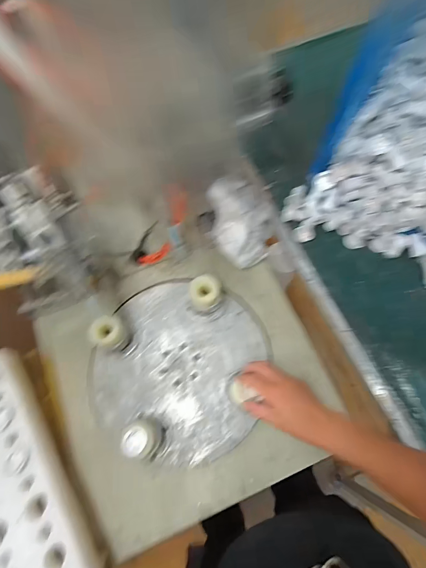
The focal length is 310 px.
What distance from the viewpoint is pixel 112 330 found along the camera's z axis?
0.541 meters

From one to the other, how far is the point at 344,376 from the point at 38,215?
1.791ft

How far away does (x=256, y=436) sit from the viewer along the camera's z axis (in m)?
0.547

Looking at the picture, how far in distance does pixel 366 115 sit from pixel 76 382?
75.3cm

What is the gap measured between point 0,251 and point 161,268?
297 millimetres

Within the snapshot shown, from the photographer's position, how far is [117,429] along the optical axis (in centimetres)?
55.9

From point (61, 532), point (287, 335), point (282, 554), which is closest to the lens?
point (282, 554)

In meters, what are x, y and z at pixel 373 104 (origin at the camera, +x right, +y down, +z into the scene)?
(0.300, -0.335, 0.574)

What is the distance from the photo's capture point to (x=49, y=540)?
427 mm

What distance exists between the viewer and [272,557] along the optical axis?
34.5 centimetres

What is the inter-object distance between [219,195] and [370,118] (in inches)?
12.58

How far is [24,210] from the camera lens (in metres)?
0.391

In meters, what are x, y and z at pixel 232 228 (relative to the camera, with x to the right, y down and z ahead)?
(0.039, -0.108, 0.599)

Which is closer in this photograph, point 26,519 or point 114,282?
point 26,519

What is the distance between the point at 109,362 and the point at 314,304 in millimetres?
408

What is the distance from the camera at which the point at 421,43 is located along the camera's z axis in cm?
54.3

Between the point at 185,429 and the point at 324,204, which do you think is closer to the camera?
the point at 185,429

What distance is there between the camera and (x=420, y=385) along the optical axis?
0.520 metres

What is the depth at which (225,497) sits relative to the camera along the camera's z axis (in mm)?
511

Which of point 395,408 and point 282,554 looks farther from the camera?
point 395,408

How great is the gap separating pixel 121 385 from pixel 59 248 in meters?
0.292

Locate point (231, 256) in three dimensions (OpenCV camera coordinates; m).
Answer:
(0.038, -0.055, 0.619)

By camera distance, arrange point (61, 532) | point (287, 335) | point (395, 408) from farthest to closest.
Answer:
point (287, 335) → point (395, 408) → point (61, 532)
